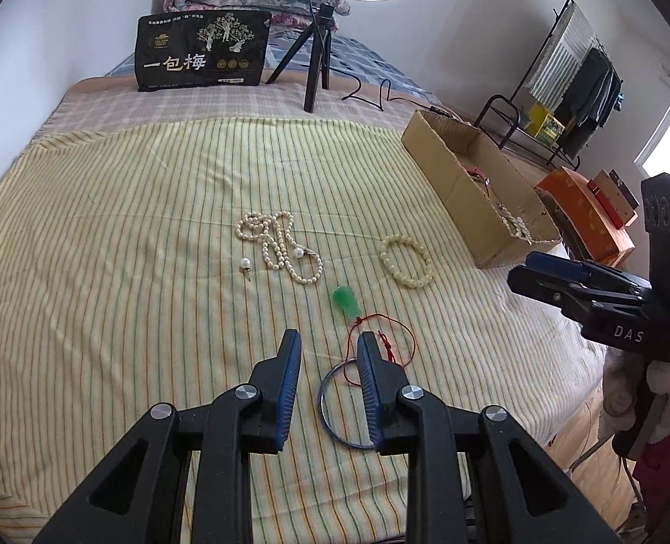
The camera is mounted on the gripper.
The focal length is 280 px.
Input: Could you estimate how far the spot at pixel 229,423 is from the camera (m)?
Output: About 0.063 metres
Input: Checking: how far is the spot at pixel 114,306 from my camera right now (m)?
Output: About 0.158 metres
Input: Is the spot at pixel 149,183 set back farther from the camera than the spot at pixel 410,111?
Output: No
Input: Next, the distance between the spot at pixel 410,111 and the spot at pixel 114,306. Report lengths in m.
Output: About 0.633 metres
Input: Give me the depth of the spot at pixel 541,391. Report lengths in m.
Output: About 0.227 metres
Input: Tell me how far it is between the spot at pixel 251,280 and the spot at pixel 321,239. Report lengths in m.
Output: About 0.075 metres
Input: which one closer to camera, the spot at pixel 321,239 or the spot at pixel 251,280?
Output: The spot at pixel 251,280
